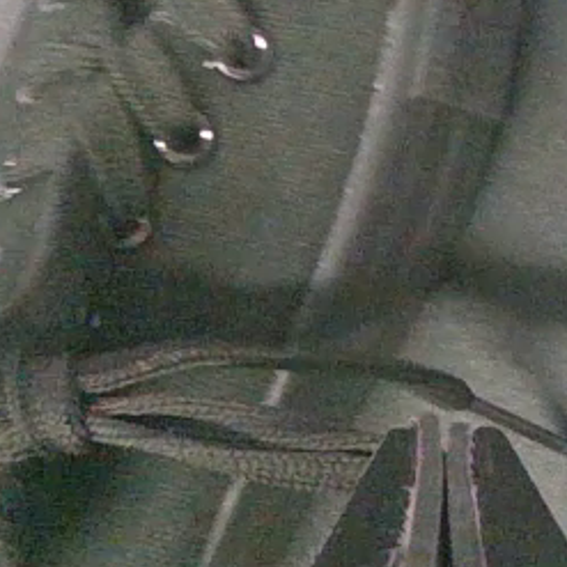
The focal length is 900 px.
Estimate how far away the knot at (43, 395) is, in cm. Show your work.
Actual span ≈ 1.3 cm
Opposite edges: (35, 356), (55, 450)
Span in the image = √((55 − 35)² + (450 − 356)²) = 96 px
Distance = focal length × actual span ÷ span in the image = 900 × 1.3 ÷ 96 = 12.2 cm
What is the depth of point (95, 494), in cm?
12.6
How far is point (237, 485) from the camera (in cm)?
12.6
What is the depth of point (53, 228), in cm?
13.4
